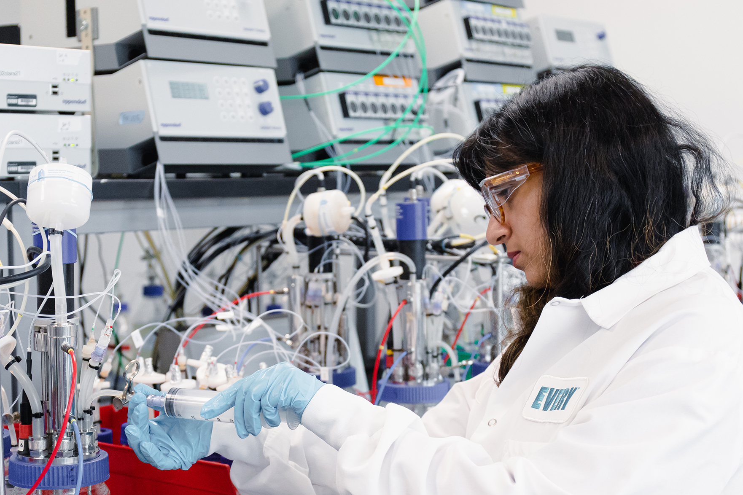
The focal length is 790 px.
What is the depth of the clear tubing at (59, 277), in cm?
97.3
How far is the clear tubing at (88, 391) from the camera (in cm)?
107.6
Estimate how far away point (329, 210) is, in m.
1.793
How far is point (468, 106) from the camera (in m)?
2.785
